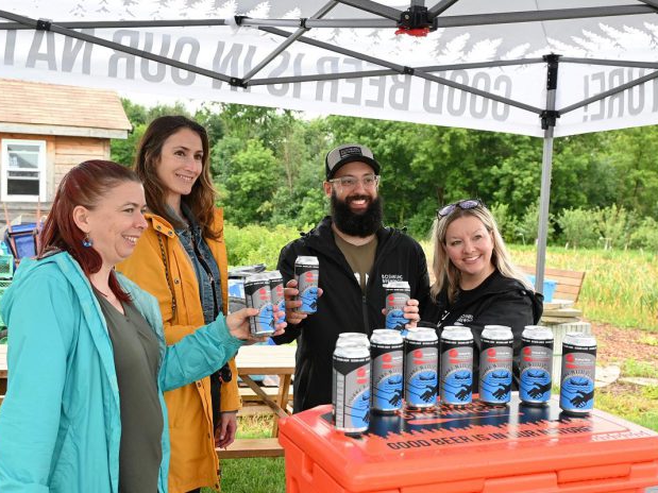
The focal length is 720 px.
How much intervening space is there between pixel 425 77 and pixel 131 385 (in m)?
2.89

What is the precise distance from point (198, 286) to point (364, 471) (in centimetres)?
99

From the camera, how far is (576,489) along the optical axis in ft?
5.58

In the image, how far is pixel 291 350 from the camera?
4.71m

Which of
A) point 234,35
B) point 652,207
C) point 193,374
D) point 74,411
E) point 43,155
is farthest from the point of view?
point 652,207

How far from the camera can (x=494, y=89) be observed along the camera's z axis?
4.24 meters

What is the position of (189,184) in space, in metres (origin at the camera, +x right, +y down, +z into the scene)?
(-0.46, -0.21, 2.38)

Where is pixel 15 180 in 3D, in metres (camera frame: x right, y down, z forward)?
(-5.38, -1.14, 12.28)

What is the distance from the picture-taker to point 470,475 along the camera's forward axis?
161cm

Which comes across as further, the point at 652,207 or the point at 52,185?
the point at 652,207

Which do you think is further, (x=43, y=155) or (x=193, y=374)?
(x=43, y=155)

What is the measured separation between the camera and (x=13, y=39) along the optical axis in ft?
10.6

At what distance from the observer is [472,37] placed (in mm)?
3905

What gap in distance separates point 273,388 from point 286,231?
39.4 feet

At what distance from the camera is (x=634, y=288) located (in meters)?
11.0

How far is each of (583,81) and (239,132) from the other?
1685cm

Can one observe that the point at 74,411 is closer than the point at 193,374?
Yes

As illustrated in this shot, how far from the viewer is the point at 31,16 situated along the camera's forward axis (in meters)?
3.23

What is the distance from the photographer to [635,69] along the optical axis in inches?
156

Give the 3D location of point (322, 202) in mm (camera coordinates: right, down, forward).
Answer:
(-161, -1113, 18109)

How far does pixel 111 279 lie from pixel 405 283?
0.87m

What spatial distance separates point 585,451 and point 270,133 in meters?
19.5

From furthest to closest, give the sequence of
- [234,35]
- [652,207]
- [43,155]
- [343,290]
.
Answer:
[652,207] → [43,155] → [234,35] → [343,290]
